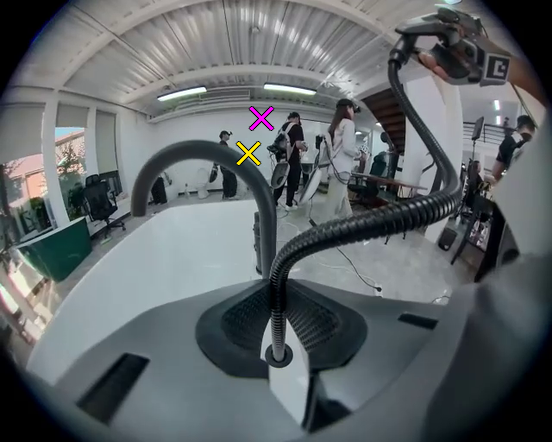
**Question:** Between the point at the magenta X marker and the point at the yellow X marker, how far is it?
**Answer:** 1.10 m.

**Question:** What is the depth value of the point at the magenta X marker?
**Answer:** 3.23 m.

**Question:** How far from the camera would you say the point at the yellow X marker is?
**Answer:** 3.54 m.

